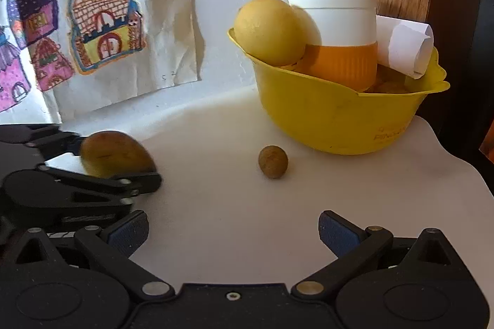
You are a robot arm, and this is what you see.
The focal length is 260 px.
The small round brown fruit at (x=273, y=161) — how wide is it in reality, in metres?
0.027 m

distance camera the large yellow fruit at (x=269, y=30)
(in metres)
0.179 m

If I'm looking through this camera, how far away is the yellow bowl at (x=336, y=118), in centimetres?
19.2 cm

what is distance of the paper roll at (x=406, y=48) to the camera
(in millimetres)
194 mm

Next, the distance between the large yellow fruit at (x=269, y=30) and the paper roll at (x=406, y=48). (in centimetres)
13.7 cm

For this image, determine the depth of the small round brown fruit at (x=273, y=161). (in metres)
0.226 m

